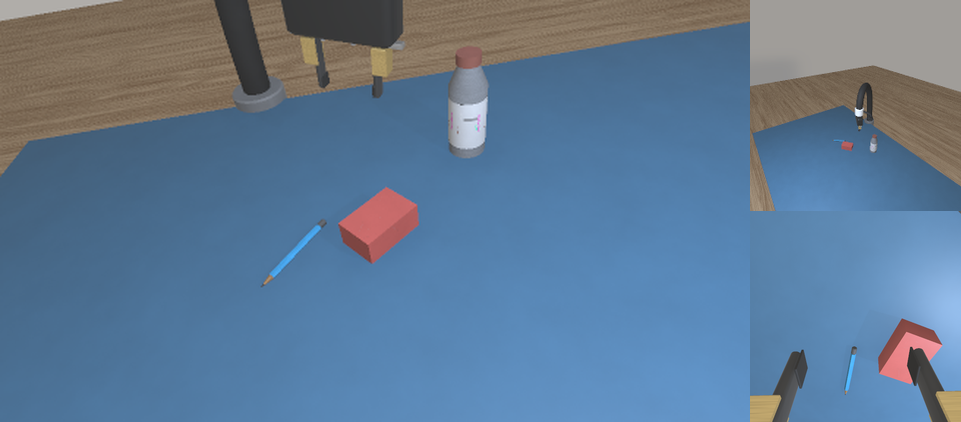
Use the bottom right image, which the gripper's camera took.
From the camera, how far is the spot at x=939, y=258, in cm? The spot at x=939, y=258 sits about 19cm away.
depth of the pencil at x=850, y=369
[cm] It's about 27cm away.
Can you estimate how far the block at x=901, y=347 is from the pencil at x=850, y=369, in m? They're about 0.10m apart.
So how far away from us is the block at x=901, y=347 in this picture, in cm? About 21cm from the camera.
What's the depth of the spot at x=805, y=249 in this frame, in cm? It's about 20cm away.
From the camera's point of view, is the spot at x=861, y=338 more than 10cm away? Yes.
